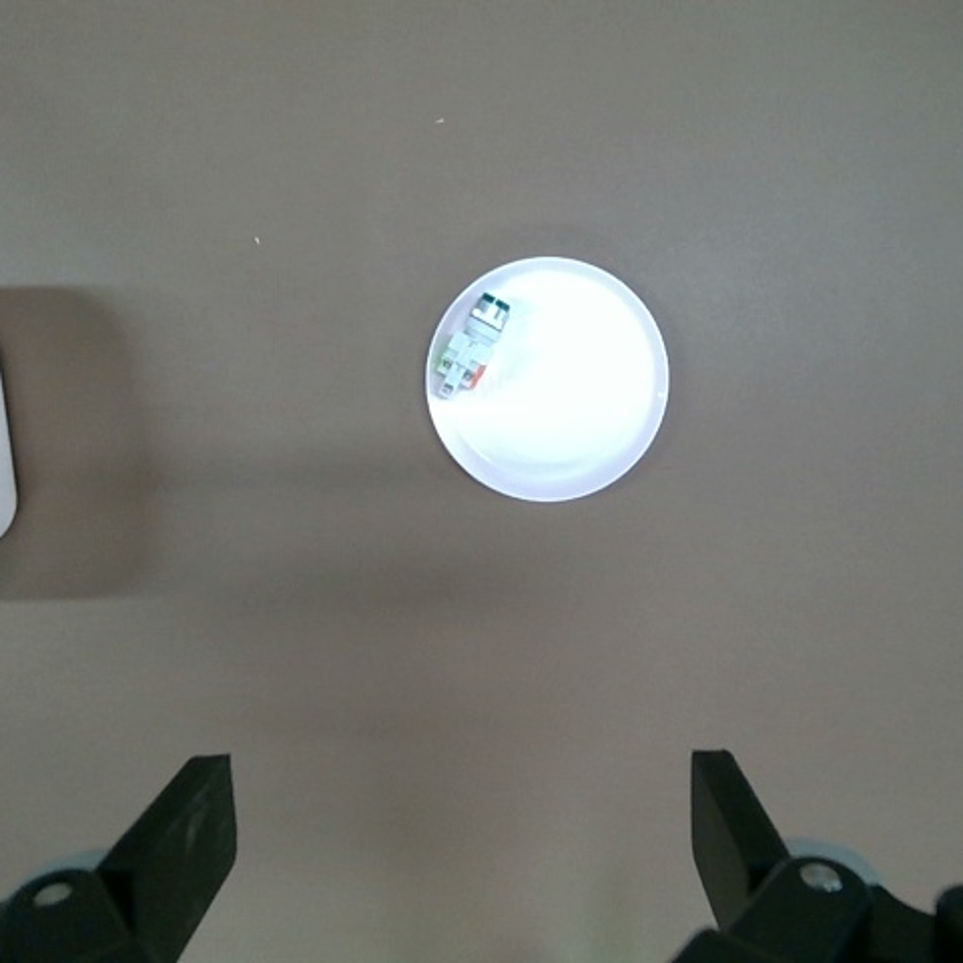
**Question:** How far must I push the gripper forward so the fingertips line up with the small white-and-green component at (470, 348)?
(1) 43.1 cm (2) 179.2 cm (3) 365.5 cm (4) 87.9 cm
**Answer:** 1

**Question:** What's the vertical misalignment between the gripper heading and the small white-and-green component at (470, 348), seen in the wrist cam?
(1) down by 11.2 cm (2) up by 11.2 cm
**Answer:** 2

